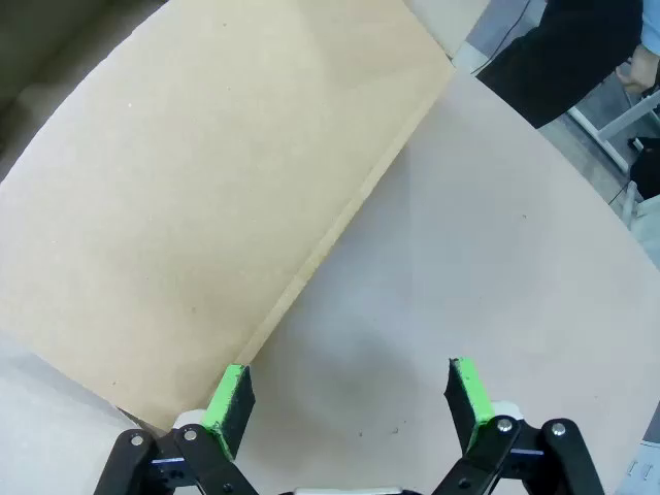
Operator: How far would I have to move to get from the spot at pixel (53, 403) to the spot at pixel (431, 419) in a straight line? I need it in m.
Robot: around 0.295 m
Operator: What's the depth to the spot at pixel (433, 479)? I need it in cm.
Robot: around 22.2 cm
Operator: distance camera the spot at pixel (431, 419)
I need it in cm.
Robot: around 23.0 cm
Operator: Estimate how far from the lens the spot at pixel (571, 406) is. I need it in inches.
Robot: around 9.0 in
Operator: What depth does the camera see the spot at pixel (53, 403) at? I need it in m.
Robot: around 0.235 m
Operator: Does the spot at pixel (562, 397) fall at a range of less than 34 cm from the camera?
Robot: yes
